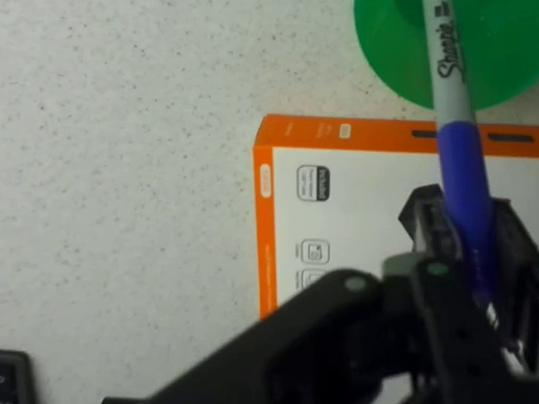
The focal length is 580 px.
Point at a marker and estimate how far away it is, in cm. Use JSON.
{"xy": [459, 142], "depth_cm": 17.0}
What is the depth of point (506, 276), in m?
0.145
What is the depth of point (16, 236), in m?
0.357
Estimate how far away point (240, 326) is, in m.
0.384
